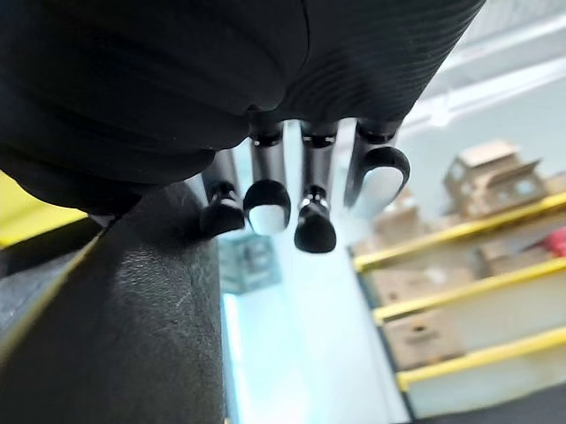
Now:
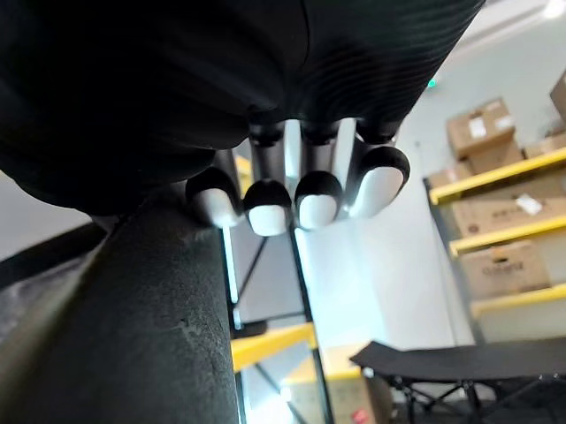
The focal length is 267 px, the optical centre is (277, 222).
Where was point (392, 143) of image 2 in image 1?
on the gripper
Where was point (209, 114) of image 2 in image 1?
on the gripper
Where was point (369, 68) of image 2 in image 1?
on the gripper
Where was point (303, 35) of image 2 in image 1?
on the gripper
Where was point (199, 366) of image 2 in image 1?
on the gripper
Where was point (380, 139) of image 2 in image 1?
on the gripper
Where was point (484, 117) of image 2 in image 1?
hidden
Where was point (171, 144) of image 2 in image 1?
on the gripper
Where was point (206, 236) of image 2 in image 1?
on the gripper
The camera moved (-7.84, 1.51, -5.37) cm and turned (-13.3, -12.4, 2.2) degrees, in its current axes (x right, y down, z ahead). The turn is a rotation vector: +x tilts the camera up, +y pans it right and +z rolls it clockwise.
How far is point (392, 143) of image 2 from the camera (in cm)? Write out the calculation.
In image 1: it moves with the camera, so can't triangulate
Depth by eye ≈ 9.1 cm
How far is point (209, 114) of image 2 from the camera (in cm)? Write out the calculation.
In image 1: it moves with the camera, so can't triangulate
Depth by eye ≈ 6.2 cm
